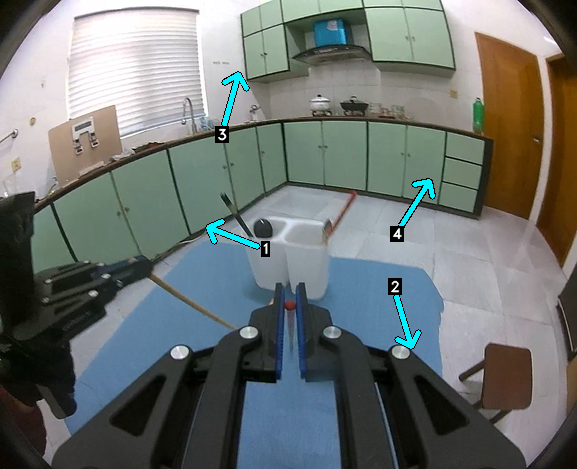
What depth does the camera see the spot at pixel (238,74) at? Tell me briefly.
Looks like 2089 mm.

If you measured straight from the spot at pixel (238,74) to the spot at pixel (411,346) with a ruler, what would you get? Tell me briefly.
2893 mm or so.

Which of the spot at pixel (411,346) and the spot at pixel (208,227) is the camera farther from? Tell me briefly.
That's the spot at pixel (208,227).

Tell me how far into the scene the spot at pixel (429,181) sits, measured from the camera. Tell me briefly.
Its depth is about 1652 mm.

